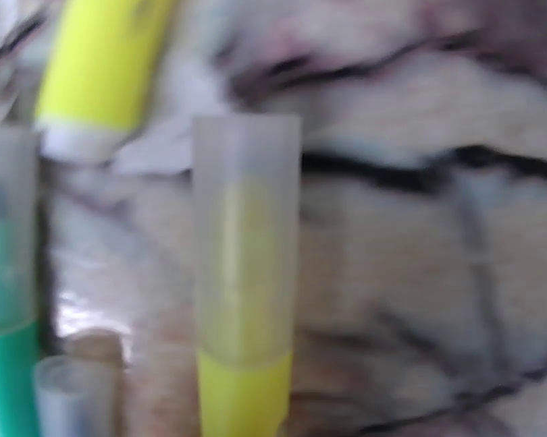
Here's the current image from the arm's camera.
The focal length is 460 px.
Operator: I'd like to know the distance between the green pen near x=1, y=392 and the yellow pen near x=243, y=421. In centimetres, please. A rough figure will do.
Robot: It comes to 5 centimetres.
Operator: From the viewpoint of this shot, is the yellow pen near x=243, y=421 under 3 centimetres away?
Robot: No.
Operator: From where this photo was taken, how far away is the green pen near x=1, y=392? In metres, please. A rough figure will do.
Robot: Approximately 0.07 metres.
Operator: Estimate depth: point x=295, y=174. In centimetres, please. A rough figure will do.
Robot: Around 6 centimetres.
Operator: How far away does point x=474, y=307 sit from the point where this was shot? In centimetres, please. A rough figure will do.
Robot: Around 8 centimetres.
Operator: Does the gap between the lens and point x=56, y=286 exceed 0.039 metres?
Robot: Yes.
